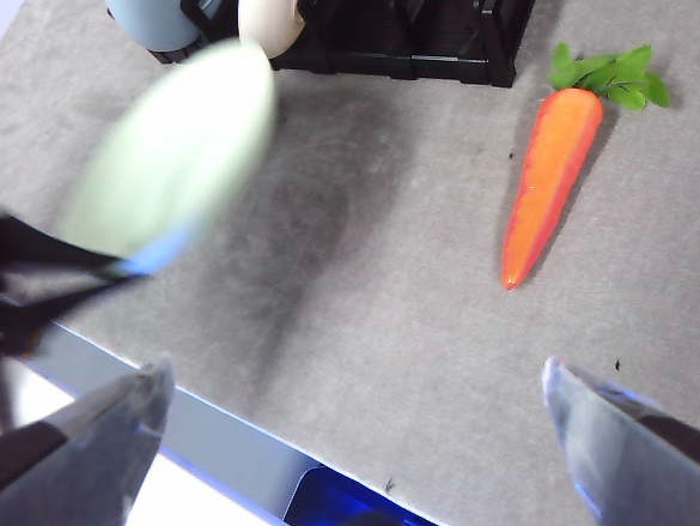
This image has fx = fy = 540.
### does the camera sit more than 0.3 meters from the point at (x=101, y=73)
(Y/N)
Y

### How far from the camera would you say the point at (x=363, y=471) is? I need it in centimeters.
36.5

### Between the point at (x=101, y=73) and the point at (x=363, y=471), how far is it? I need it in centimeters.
55.9

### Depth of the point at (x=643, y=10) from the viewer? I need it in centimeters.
39.4

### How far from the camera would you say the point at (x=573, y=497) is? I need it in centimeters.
30.9

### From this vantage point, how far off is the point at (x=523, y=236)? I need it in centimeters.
35.2

